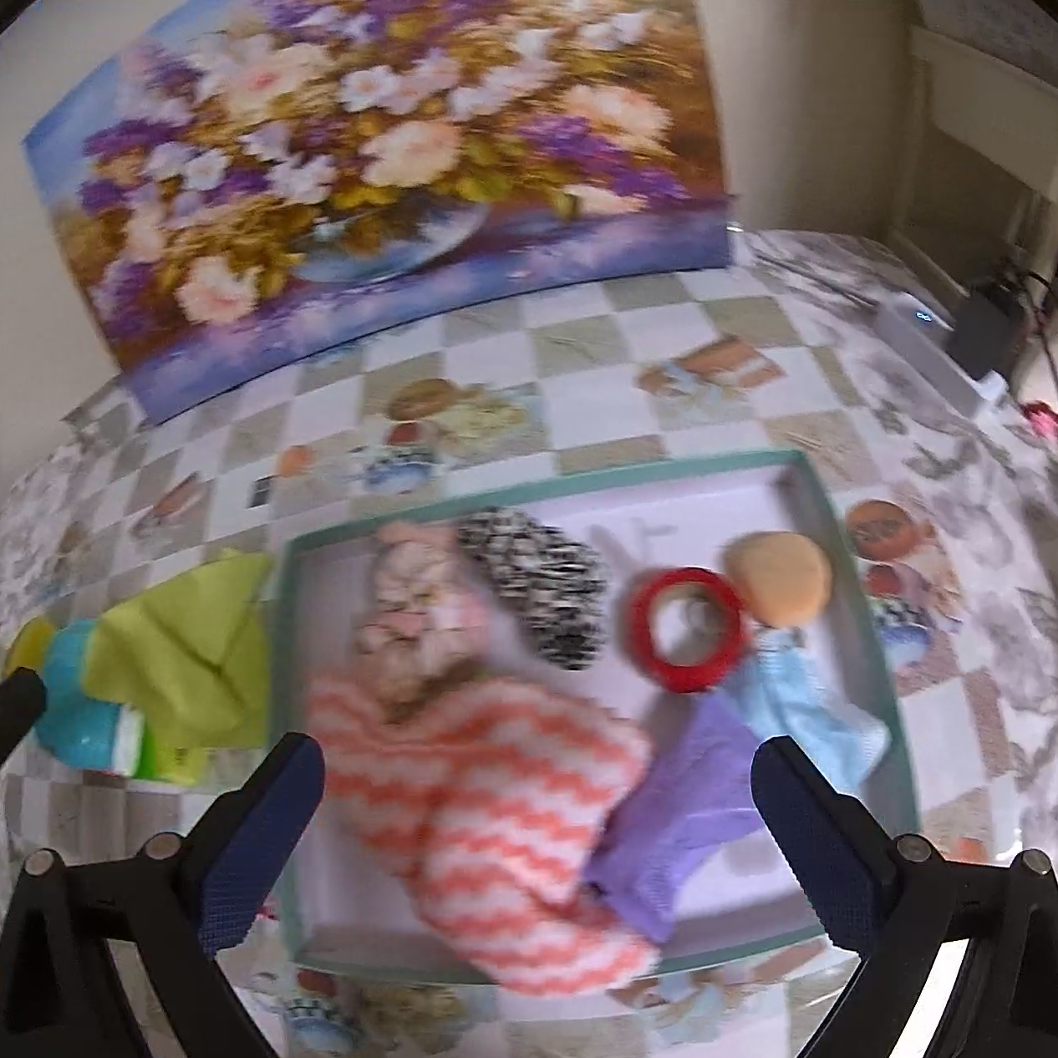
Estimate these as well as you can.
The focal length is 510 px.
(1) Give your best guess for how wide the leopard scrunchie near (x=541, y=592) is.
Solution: The breadth of the leopard scrunchie near (x=541, y=592) is about 4.4 centimeters.
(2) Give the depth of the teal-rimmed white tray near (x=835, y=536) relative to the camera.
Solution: The teal-rimmed white tray near (x=835, y=536) appears at a camera distance of 22.4 centimeters.
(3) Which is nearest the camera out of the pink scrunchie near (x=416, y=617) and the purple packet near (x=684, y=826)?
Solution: Between the pink scrunchie near (x=416, y=617) and the purple packet near (x=684, y=826), the lens is nearest to the purple packet.
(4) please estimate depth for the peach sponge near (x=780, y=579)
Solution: Relative to the camera, the peach sponge near (x=780, y=579) sits at a depth of 22.6 centimeters.
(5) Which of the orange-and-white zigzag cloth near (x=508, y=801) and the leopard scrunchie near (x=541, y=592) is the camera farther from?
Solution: Between the orange-and-white zigzag cloth near (x=508, y=801) and the leopard scrunchie near (x=541, y=592), the greater distance from the camera belongs to the leopard scrunchie.
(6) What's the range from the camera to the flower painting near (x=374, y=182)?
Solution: The flower painting near (x=374, y=182) has a depth from the camera of 28.9 centimeters.
